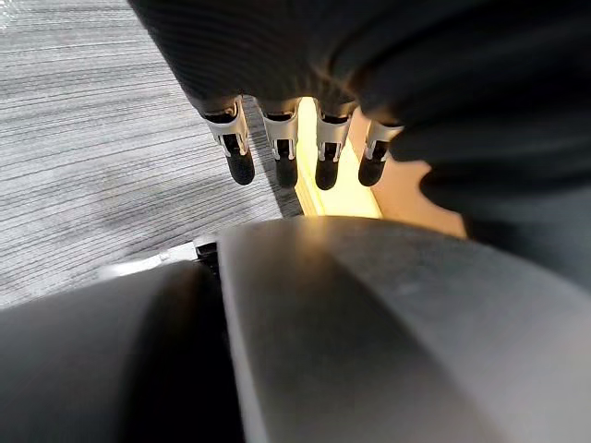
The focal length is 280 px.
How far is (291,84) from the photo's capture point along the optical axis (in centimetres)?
7.3

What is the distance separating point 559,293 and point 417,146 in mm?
47

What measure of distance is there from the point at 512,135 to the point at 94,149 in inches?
25.34

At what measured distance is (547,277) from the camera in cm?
6.8

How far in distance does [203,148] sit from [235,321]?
62.7 centimetres

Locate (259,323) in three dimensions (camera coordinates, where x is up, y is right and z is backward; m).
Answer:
(-0.019, -0.009, -0.058)

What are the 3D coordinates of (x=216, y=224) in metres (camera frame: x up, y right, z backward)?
(0.010, -0.191, -0.612)

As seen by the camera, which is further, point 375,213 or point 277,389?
point 375,213

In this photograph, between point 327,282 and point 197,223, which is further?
point 197,223

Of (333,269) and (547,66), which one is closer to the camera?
(547,66)

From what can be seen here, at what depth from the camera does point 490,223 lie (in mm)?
75

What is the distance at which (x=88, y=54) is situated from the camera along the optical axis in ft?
1.752

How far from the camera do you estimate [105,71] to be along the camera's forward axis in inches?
21.45

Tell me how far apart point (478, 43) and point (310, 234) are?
64 millimetres

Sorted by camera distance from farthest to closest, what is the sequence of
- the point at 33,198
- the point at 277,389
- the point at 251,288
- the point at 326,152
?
1. the point at 33,198
2. the point at 326,152
3. the point at 251,288
4. the point at 277,389

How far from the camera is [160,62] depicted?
59.4 cm

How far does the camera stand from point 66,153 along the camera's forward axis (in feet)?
1.636

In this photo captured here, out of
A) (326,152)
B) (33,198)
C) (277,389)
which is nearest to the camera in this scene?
(277,389)

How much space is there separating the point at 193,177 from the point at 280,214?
8.26 inches

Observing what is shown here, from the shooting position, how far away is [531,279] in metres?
0.067

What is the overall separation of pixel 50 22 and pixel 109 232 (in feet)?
1.311

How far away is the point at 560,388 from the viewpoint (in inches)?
1.96

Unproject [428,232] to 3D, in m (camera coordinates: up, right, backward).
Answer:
(-0.001, 0.036, -0.083)
